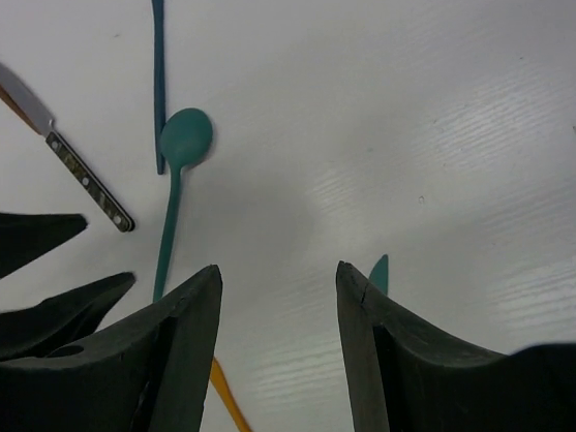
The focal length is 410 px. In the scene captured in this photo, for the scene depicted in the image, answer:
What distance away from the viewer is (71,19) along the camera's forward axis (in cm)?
34.6

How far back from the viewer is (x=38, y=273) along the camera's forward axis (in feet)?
1.23

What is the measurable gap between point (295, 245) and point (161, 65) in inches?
6.83

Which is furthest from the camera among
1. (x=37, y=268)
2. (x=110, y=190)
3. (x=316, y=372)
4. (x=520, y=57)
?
(x=37, y=268)

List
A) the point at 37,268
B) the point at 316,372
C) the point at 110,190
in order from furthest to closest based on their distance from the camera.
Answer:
the point at 37,268 → the point at 110,190 → the point at 316,372

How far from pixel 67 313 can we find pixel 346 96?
209mm

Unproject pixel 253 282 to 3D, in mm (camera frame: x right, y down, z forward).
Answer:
(-25, 49, 299)

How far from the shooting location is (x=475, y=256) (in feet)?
0.81

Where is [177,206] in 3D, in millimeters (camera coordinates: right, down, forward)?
(-86, -8, 318)

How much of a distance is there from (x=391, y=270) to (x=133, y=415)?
0.715ft

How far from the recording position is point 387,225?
0.26m

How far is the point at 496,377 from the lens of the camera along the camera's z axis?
0.04m

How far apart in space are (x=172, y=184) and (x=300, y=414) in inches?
7.69

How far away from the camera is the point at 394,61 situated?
258 mm

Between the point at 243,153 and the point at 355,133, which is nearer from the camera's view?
the point at 355,133

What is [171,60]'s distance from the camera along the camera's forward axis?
0.32 m

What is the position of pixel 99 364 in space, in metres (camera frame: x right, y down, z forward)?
(-0.029, 0.023, 0.062)

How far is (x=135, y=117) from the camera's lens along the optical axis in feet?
1.08

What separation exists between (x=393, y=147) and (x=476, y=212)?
0.06m

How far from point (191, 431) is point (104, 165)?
11.30 inches

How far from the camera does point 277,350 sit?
0.29 metres

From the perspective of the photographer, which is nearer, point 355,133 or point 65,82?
point 355,133

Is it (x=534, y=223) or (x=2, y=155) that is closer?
(x=534, y=223)
